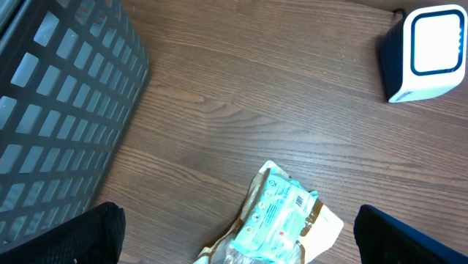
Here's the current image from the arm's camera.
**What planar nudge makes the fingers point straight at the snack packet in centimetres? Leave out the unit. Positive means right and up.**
7.3, -19.3

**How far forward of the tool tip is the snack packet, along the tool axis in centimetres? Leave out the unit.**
16.9

